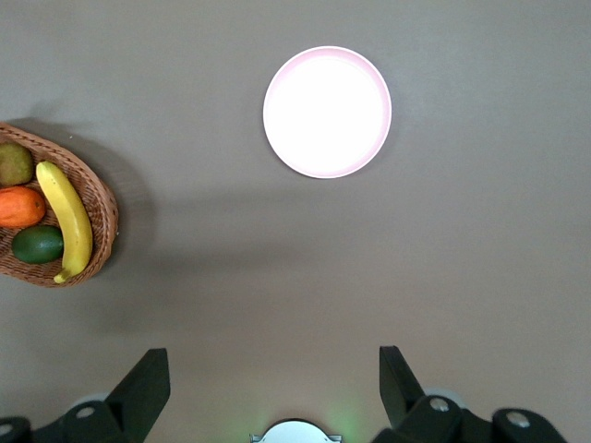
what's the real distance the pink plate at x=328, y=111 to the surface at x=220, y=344 47.0cm
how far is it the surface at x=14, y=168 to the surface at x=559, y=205 88.6cm
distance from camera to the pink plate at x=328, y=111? 56.2cm
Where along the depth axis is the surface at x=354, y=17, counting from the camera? 53.6cm
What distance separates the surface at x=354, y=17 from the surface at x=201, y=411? 77.2cm
